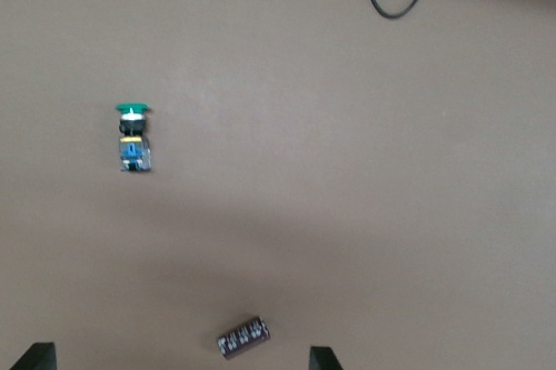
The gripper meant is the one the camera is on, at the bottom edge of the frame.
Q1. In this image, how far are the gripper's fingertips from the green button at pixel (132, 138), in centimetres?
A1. Approximately 36.5 centimetres.

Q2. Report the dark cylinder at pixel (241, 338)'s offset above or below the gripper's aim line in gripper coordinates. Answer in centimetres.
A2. It's 15.6 centimetres down.

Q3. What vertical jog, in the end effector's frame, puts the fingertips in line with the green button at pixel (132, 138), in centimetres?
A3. You'd move 9.2 centimetres up.

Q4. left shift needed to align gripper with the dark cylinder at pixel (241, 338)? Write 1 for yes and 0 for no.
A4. 0

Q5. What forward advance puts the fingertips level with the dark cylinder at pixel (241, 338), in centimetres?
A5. About 35.9 centimetres, forward only.

